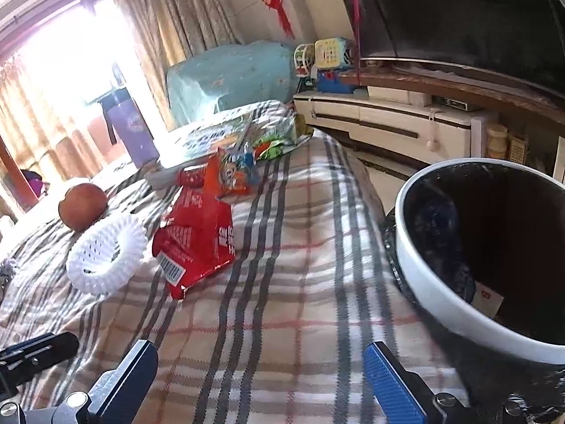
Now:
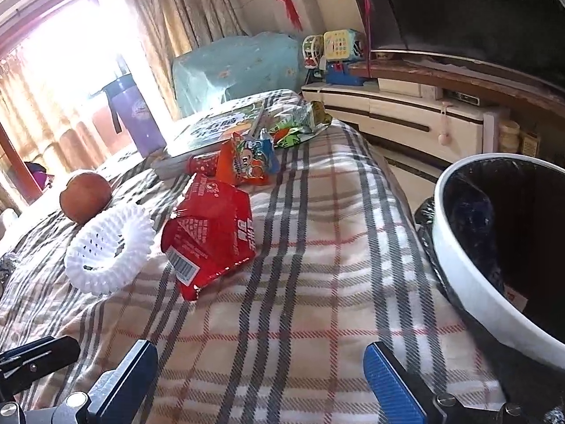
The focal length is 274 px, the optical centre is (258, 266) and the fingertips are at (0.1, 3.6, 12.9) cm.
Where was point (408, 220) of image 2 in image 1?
[375, 225]
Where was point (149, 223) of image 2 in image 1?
[142, 231]
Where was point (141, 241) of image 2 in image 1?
[135, 247]
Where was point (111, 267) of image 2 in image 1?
[108, 271]
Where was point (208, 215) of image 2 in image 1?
[192, 224]
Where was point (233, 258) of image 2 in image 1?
[215, 262]
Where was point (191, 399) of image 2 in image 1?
[176, 383]
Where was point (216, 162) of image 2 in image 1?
[203, 173]
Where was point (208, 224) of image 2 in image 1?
[193, 231]
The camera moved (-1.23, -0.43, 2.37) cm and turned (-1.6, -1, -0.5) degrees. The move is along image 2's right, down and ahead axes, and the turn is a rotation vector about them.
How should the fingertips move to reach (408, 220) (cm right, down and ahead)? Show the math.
In image 1: (375, 225)
Lens distortion: too large to triangulate
Estimated depth ≈ 16.7 cm
Right of the camera ≈ 10.4 cm
Down from the camera ≈ -3.2 cm
Offset = (right, down, depth) − fingertips = (10.4, -3.2, 16.7) − (0.1, 3.6, 12.9) = (10.3, -6.8, 3.8) cm
Between the fingers? no
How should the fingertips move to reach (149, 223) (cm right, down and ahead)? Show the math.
In image 1: (142, 231)
Lens distortion: small
With the camera's turn undone = (142, 231) rotated by (1.6, 1, 0.5) degrees = (147, 222)
Disparity in x = 147 − 149 = -2 px, too small to triangulate
Estimated depth ≈ 20.6 cm
Right of the camera ≈ -8.8 cm
Down from the camera ≈ -3.5 cm
Offset = (right, down, depth) − fingertips = (-8.8, -3.5, 20.6) − (0.1, 3.6, 12.9) = (-8.9, -7.1, 7.7) cm
Between the fingers? no
